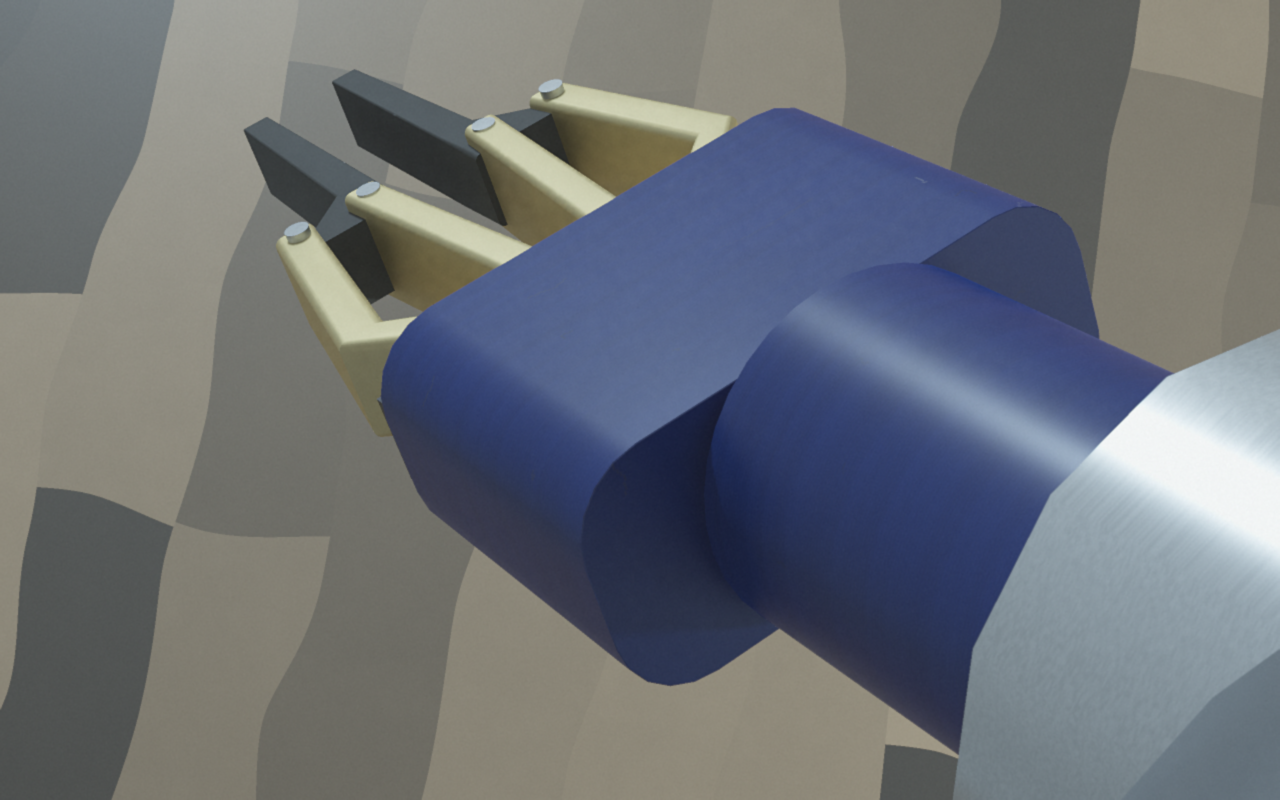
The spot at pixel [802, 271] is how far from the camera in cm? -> 34 cm.
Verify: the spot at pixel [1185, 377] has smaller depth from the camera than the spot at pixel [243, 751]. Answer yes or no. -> Yes.
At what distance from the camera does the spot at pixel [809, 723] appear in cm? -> 83 cm.
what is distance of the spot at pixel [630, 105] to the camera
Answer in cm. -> 43 cm.
